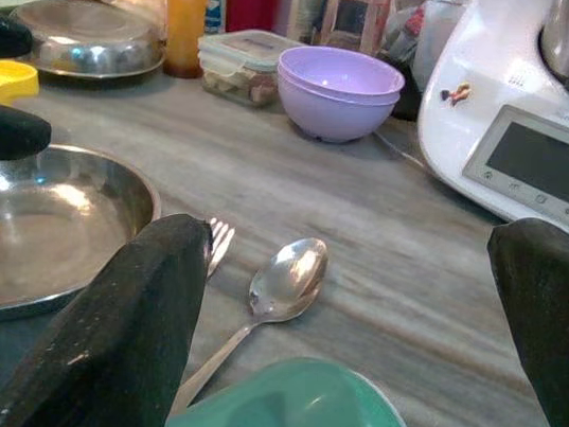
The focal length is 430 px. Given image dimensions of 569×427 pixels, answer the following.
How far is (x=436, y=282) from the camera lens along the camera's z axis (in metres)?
0.32

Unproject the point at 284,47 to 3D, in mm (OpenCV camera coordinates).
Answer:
(0, -222, 568)

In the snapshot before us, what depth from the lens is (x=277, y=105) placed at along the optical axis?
1.821 ft

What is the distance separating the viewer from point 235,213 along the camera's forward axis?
1.125 feet

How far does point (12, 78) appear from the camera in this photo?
339 millimetres

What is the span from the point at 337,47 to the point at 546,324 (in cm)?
54.0

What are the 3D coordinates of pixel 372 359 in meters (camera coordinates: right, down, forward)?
(0.051, 0.084, 0.248)

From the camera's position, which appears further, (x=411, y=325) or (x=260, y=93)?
(x=260, y=93)

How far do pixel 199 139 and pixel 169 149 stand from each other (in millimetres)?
41

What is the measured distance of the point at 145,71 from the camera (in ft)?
1.66

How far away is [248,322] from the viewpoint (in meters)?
0.25

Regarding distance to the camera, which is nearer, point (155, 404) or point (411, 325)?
point (155, 404)

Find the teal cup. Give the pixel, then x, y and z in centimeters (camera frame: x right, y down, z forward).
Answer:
[296,419], at (0.4, 6.0, 12.7)

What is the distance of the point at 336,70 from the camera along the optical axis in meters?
0.53

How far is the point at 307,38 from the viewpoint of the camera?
71.7 centimetres

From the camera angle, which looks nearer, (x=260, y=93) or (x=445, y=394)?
(x=445, y=394)

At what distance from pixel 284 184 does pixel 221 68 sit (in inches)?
7.91

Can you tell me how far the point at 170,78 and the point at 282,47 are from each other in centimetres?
15.4
